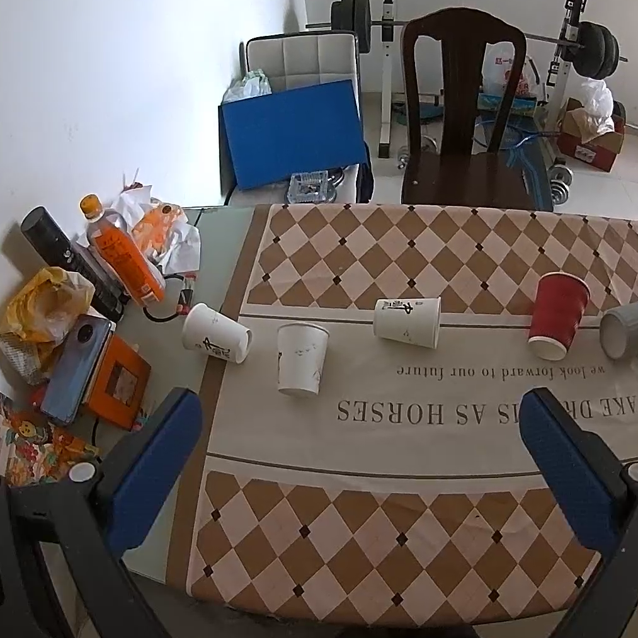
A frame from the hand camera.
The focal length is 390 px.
Which is the narrower of the two in the real world, the blue board near 279,135 or the grey cup near 633,329? -> the grey cup
The blue board near 279,135: which way does the grey cup near 633,329 have to move to get there, right or left? -> left
does moving the grey cup near 633,329 to the blue board near 279,135 mean bringing it closer to the camera or farther from the camera? -> farther
Taking the grey cup near 633,329 as the reference point, is the white paper cup near 300,340 to the right or to the left in the picture? -> left
